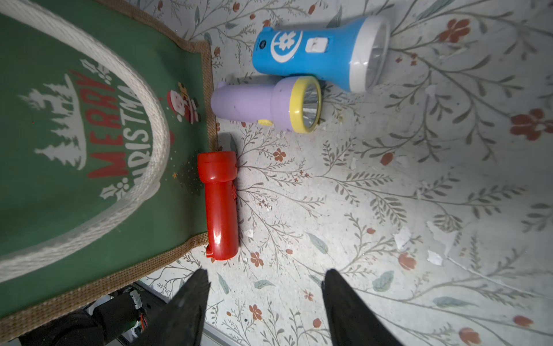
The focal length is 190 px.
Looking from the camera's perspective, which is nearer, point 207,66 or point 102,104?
point 102,104

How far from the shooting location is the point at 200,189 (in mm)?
256

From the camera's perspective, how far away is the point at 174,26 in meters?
0.303

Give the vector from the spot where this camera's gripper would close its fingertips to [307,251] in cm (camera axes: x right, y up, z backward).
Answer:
(4.1, -3.0, -10.9)

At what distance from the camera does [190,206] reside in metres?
0.238

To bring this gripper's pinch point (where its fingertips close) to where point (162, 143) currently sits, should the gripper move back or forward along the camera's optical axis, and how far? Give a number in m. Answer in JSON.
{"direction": "forward", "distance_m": 0.048}

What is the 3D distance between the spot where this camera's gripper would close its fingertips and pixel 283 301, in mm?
156

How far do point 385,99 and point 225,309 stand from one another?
0.303 meters

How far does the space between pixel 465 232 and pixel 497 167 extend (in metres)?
0.046

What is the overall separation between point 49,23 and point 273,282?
0.274 metres

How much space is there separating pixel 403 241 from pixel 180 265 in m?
0.318

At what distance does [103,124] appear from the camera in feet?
0.519

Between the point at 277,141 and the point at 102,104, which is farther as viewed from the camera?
the point at 277,141

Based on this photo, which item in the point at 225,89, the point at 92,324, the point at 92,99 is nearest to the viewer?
the point at 92,99

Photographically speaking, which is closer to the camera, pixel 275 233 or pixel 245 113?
pixel 245 113

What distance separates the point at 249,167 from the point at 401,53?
17.6 centimetres

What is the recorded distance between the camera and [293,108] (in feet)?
0.521

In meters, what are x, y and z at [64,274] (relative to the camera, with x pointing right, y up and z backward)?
(-0.137, -0.066, -0.130)

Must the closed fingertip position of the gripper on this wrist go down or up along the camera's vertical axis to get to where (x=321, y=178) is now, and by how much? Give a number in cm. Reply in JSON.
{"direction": "up", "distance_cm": 4.2}

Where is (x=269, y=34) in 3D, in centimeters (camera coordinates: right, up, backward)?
(0.2, 12.0, -18.4)

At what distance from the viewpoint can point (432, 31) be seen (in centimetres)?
14.6

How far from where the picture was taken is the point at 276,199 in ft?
0.725

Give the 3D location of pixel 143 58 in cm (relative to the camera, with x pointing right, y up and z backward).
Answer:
(-12.6, 10.4, -19.6)

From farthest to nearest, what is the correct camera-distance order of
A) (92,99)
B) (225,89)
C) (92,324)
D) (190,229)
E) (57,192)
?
(92,324) → (190,229) → (225,89) → (92,99) → (57,192)

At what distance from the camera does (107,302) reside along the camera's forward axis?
35.4 cm

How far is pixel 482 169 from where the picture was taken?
13.5 centimetres

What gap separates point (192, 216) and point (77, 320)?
0.270 m
